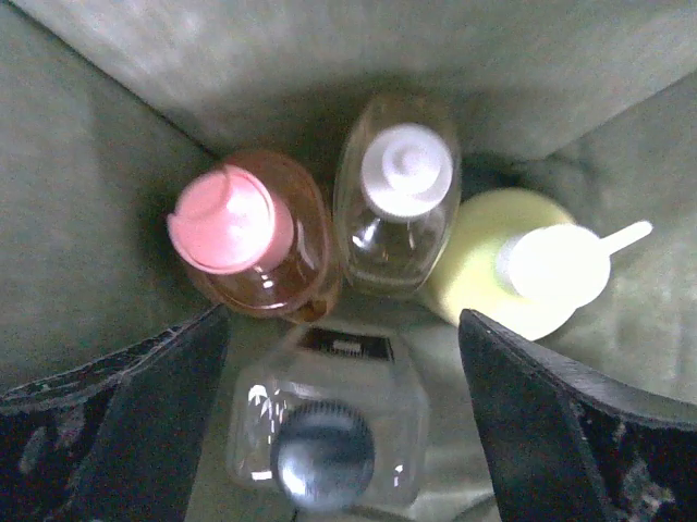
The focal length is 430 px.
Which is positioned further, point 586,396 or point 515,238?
point 515,238

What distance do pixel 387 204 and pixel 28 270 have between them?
0.10m

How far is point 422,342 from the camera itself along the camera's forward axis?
316 millimetres

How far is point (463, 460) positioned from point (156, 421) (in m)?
0.27

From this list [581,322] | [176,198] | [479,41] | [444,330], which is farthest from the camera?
[444,330]

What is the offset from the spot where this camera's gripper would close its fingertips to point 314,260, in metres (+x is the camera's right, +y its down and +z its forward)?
(-0.014, -0.020, 0.011)

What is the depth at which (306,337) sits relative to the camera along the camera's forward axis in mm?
205

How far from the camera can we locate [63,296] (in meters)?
0.10

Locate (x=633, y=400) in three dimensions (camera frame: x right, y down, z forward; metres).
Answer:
(0.050, 0.024, 0.074)

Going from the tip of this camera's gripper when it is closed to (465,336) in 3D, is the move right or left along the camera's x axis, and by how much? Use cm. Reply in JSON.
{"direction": "right", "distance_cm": 3.9}

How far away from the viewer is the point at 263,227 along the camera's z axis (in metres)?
0.12

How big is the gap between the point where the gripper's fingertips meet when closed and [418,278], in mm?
41

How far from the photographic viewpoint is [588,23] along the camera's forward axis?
115 mm

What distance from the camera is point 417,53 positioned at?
0.13 meters

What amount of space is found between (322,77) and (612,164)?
0.14 metres

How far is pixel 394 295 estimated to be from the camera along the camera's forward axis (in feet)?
0.61

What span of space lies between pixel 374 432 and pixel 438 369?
0.17 metres

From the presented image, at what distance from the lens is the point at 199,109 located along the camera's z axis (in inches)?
5.47

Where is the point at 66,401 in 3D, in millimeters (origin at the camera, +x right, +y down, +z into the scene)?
(-47, 23, 70)

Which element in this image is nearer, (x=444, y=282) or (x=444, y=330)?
(x=444, y=282)

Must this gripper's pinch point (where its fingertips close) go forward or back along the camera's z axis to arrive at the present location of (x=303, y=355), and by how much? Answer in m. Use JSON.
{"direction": "forward", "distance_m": 0.030}

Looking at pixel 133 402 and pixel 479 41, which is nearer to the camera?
pixel 133 402

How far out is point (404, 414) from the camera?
0.507 feet

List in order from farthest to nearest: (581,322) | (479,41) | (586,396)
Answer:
(581,322) > (479,41) > (586,396)

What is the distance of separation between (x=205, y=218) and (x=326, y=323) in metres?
0.21

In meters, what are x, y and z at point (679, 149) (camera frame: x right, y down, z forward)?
(0.122, -0.042, 0.155)

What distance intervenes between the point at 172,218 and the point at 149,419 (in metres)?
0.06
